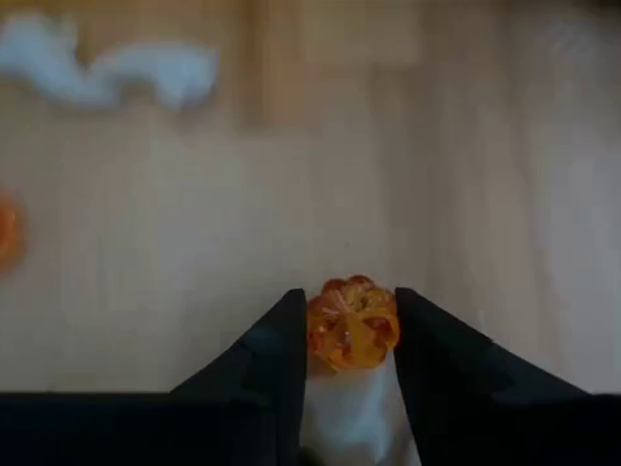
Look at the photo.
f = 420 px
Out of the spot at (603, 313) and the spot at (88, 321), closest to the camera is the spot at (88, 321).
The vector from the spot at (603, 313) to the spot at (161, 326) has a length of five inches.
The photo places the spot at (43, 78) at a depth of four inches.
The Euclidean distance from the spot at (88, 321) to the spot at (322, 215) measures three inches.
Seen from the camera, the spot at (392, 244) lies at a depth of five inches.
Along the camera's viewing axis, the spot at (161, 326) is four inches out.
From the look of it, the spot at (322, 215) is five inches from the camera.
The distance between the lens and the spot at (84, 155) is five inches.
